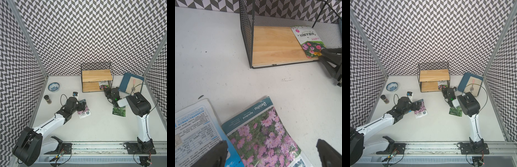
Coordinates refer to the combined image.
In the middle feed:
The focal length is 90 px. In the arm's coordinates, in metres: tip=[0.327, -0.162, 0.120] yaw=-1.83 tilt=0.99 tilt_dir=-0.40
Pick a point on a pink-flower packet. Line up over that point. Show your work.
Pink-flower packet: pixel (264, 134)
Where the gripper would land: (256, 142)
Offset right in the image ≈ 0.015 m
Offset up in the image ≈ 0.013 m
Image right, in the arm's axes = (cos(yaw), sin(yaw)) = (cos(-1.83), sin(-1.83)) = (-0.256, -0.967)
Image up, in the arm's axes = (-sin(yaw), cos(yaw)) = (0.967, -0.256)
Move = offset right * image right + offset up * image up = 0.015 * (-0.256, -0.967) + 0.013 * (0.967, -0.256) = (0.009, -0.018) m
Goal = tip + move = (0.327, -0.162) + (0.009, -0.018) = (0.336, -0.180) m
Length of the move = sqrt(0.009^2 + (-0.018)^2) = 0.02012 m
Lined up already (within 0.02 m)? 0.02012 >= 0.02, so no
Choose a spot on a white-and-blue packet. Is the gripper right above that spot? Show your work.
White-and-blue packet: pixel (184, 132)
Where the gripper would land: (256, 142)
Offset right in the image ≈ -0.127 m
Offset up in the image ≈ 0.014 m
Image right, in the arm's axes = (cos(yaw), sin(yaw)) = (cos(-1.83), sin(-1.83)) = (-0.256, -0.967)
Image up, in the arm's axes = (-sin(yaw), cos(yaw)) = (0.967, -0.256)
Move = offset right * image right + offset up * image up = -0.127 * (-0.256, -0.967) + 0.014 * (0.967, -0.256) = (0.046, 0.119) m
Goal = tip + move = (0.327, -0.162) + (0.046, 0.119) = (0.373, -0.043) m
Length of the move = sqrt(0.046^2 + 0.119^2) = 0.128 m
Lined up (within 0.02 m)? 0.128 >= 0.02, so no
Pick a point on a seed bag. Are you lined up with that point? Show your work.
Seed bag: pixel (307, 40)
Where the gripper would land: (256, 142)
Offset right in the image ≈ 0.173 m
Offset up in the image ≈ 0.315 m
Image right, in the arm's axes = (cos(yaw), sin(yaw)) = (cos(-1.83), sin(-1.83)) = (-0.256, -0.967)
Image up, in the arm's axes = (-sin(yaw), cos(yaw)) = (0.967, -0.256)
Move = offset right * image right + offset up * image up = 0.173 * (-0.256, -0.967) + 0.315 * (0.967, -0.256) = (0.260, -0.248) m
Goal = tip + move = (0.327, -0.162) + (0.260, -0.248) = (0.587, -0.410) m
Length of the move = sqrt(0.260^2 + (-0.248)^2) = 0.359 m
Lined up (within 0.02 m)? 0.359 >= 0.02, so no
